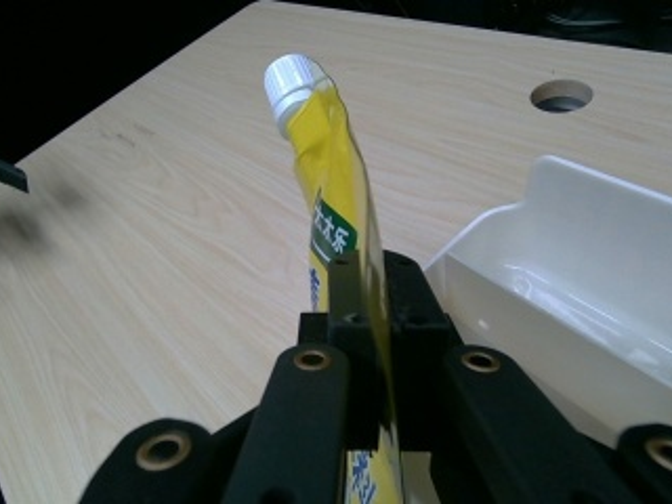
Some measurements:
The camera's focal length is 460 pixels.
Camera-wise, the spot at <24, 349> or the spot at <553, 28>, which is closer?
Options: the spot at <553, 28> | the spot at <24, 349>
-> the spot at <24, 349>
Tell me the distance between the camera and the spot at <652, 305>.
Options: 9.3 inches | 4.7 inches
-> 9.3 inches
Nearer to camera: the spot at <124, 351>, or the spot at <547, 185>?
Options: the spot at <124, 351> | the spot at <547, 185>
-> the spot at <547, 185>
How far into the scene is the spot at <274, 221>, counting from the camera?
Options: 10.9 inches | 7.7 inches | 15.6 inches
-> 15.6 inches
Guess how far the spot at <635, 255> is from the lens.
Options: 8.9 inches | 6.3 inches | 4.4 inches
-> 8.9 inches
